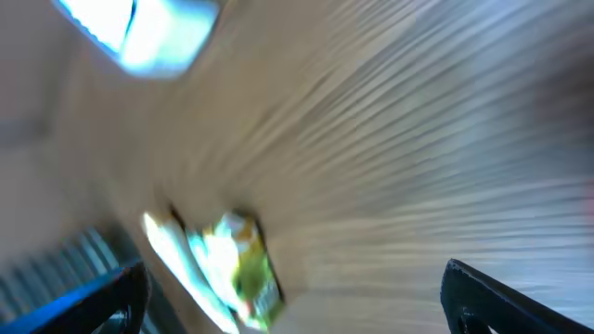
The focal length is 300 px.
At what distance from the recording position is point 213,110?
328 millimetres

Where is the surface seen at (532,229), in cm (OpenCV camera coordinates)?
(14.9, 4.0, 18.7)

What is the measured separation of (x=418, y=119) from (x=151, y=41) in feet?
0.775

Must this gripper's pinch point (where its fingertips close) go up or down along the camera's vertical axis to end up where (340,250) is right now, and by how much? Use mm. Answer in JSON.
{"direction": "down", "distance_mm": 46}

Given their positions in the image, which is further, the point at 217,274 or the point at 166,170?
the point at 166,170

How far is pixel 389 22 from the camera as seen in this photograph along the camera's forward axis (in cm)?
19.5

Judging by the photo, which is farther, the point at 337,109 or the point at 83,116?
the point at 83,116

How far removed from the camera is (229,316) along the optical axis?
430mm

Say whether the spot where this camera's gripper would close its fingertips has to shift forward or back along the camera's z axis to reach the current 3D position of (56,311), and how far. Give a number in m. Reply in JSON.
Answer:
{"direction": "back", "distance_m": 0.033}

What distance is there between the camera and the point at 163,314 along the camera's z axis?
63.1 centimetres

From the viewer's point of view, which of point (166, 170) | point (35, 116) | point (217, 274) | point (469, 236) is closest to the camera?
point (469, 236)

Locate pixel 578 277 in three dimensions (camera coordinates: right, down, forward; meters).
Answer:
(0.173, 0.068, 0.182)

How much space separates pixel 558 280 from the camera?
188mm

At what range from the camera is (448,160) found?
0.203 meters

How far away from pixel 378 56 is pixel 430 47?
3.4 cm

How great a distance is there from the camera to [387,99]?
21.3 cm

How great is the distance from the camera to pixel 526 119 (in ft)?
0.557

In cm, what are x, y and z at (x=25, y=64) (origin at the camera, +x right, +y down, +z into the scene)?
(-47.0, -17.7, 52.2)

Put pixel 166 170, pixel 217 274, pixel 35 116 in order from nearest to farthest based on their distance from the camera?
pixel 217 274 → pixel 166 170 → pixel 35 116

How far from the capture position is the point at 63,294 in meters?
0.526

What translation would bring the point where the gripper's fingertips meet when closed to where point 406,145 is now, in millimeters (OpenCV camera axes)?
(80, -50, 121)

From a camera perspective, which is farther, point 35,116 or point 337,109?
point 35,116

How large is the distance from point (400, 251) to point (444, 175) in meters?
0.079

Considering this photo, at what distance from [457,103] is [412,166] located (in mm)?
53

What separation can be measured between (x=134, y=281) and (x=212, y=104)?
0.264 metres

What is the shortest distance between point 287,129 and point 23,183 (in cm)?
95.1

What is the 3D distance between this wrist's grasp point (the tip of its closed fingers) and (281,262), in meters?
0.267
